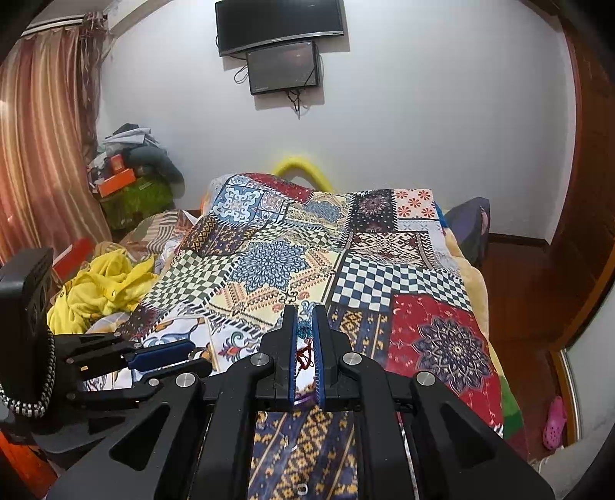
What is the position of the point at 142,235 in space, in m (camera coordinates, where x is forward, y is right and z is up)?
(1.026, -0.808, 0.098)

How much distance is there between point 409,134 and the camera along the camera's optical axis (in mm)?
1125

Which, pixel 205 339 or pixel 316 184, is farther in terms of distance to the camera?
pixel 316 184

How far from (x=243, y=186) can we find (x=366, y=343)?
1.904 feet

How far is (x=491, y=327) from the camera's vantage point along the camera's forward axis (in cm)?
84.5

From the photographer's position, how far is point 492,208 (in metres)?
1.21

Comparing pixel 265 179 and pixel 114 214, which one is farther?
pixel 114 214

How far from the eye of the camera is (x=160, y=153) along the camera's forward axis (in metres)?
1.38

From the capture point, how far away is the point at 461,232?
110.9cm

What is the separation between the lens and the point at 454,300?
332 millimetres

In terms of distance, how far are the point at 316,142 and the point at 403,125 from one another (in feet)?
1.72

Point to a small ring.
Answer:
(301,489)

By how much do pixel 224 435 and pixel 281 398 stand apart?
0.078ft

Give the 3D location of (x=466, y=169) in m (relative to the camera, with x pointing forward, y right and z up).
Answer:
(1.131, 1.025, 0.527)

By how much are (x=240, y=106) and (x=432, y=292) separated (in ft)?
4.75

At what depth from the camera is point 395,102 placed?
1.04m

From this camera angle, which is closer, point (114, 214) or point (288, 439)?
point (288, 439)

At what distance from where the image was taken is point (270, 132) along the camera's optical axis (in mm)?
1309
